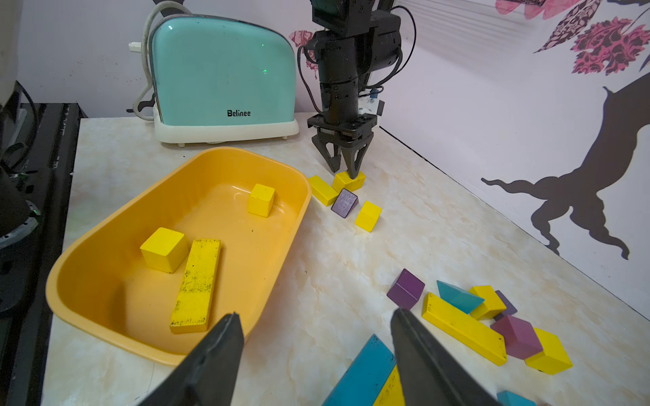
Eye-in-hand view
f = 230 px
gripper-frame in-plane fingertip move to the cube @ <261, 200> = left by 8 cm and down by 6 cm
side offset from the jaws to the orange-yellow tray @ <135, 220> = left by 19 cm
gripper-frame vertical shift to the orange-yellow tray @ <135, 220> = down by 4 cm
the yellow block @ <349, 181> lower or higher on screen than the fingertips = higher
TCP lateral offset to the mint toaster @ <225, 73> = left by 16 cm
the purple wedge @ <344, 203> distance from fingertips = 29 cm
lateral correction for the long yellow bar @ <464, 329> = right
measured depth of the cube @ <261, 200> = 32 cm
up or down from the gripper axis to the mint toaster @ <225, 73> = up
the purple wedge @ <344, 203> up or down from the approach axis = down
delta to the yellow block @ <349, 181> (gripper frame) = right by 6 cm, down by 7 cm and forward by 31 cm
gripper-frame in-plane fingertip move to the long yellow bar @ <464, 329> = right by 17 cm and down by 16 cm
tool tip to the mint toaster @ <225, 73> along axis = 37 cm
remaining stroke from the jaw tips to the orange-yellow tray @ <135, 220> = 13 cm
